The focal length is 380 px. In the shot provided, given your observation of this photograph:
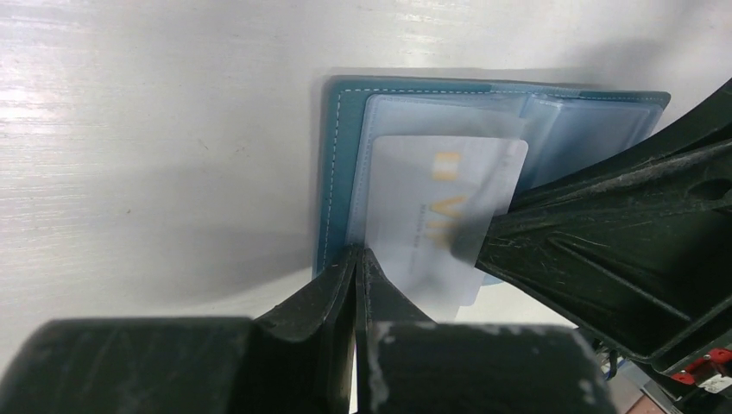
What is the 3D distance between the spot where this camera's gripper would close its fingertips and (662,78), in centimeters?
17.4

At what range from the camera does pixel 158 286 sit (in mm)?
125

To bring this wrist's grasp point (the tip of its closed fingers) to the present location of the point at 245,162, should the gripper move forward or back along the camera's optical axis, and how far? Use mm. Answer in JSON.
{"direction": "back", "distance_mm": 35}

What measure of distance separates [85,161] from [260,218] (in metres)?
0.051

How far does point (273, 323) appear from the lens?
7.3 cm

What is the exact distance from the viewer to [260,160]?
116 millimetres

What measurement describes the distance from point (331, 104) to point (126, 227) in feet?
0.233

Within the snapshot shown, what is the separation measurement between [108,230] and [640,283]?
171mm

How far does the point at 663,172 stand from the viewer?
12.0 cm

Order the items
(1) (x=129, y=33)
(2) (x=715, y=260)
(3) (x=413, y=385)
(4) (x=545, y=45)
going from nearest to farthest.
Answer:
(3) (x=413, y=385), (1) (x=129, y=33), (2) (x=715, y=260), (4) (x=545, y=45)

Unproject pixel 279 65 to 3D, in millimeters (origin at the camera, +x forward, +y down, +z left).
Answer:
(103, -40, 25)

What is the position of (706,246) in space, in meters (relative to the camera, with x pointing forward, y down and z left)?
(0.115, 0.011, -0.104)

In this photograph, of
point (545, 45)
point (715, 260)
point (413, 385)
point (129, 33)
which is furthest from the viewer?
point (545, 45)

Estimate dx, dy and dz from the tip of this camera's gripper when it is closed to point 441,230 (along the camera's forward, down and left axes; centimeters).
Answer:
(0.0, -0.9, -3.3)

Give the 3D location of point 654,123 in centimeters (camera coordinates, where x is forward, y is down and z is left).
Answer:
(19.0, -4.5, -14.5)

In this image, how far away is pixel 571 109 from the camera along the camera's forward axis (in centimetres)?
15.4

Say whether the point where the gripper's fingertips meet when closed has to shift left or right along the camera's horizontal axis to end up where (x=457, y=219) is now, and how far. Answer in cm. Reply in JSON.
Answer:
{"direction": "right", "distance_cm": 3.9}

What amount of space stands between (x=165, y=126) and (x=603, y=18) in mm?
162

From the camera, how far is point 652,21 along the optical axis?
15.8 centimetres

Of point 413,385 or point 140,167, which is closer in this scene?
point 413,385

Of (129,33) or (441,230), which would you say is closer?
(129,33)

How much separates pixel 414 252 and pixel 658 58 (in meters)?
0.148

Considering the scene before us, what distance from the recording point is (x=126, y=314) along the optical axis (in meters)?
0.125

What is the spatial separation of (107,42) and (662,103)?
0.773ft

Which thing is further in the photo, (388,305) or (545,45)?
(545,45)

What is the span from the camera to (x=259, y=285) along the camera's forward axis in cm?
14.4

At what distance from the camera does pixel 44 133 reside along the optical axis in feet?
0.290
